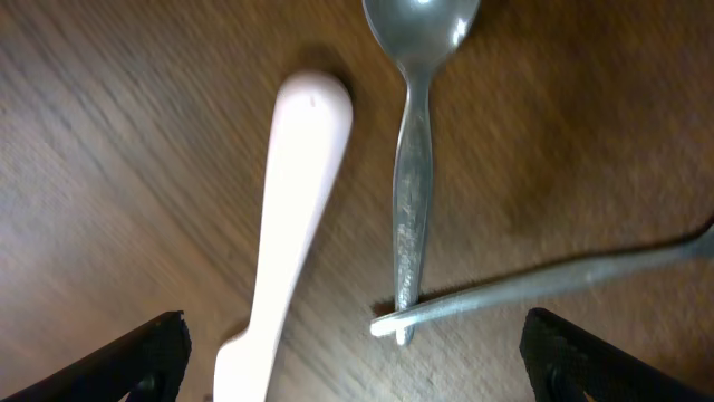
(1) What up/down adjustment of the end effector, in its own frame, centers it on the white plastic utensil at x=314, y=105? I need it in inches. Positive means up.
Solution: +2.1
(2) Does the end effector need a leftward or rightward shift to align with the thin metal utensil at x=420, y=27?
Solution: right
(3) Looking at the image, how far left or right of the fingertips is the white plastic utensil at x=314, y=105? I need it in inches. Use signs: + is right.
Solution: -0.4
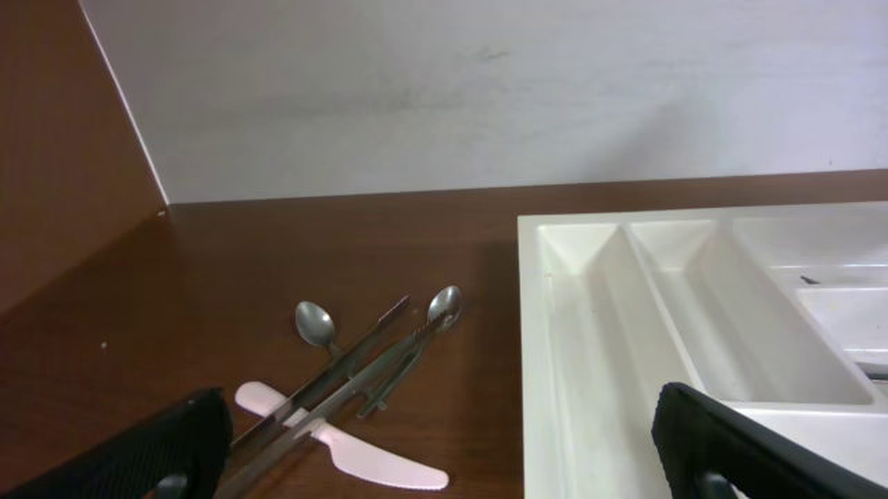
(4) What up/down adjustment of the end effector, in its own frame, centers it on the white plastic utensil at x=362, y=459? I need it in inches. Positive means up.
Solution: -6.4
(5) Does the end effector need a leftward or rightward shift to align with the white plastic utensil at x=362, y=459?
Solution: left
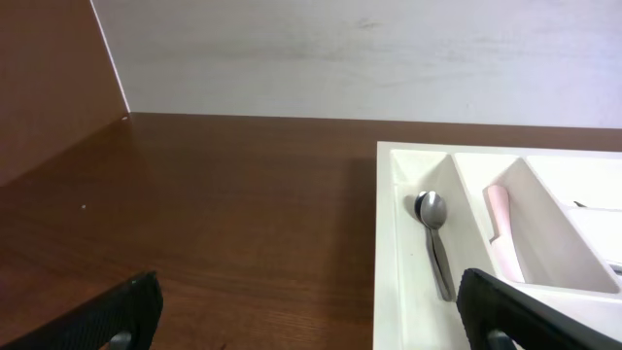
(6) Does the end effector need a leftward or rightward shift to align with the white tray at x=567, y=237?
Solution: right
